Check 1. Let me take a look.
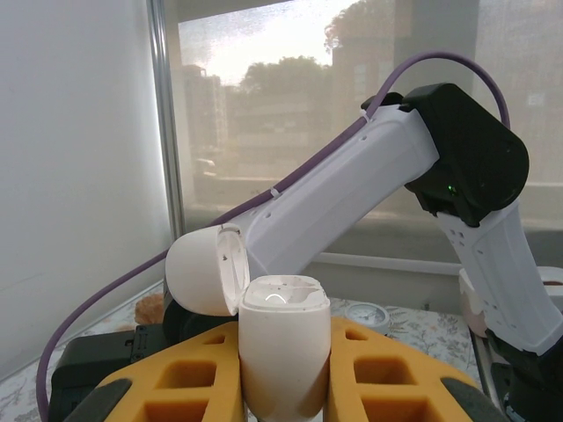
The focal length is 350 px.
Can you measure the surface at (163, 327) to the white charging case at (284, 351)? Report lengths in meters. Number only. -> 0.187
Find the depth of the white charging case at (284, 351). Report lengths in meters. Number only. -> 0.067
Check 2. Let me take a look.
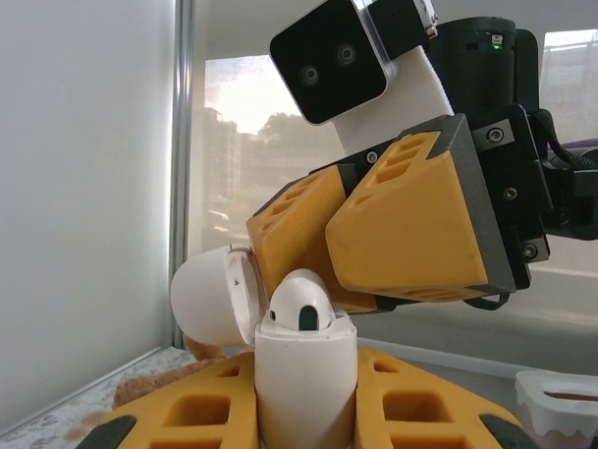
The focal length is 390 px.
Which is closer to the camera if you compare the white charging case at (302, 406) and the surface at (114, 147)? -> white charging case at (302, 406)
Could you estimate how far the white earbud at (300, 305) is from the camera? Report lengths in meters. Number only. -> 0.073
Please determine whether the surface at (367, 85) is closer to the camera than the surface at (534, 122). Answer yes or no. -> yes
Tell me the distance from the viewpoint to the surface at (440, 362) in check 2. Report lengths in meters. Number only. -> 0.761
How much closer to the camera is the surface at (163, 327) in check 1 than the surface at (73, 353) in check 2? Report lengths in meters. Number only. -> 0.477
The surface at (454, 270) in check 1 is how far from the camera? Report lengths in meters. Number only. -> 0.778
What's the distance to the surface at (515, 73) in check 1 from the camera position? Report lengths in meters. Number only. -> 0.668
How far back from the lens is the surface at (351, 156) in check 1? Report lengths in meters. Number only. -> 0.255
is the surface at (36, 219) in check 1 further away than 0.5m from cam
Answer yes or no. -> yes
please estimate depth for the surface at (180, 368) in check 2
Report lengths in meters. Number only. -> 0.581
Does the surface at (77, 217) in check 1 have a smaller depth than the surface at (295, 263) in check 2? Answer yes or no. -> no
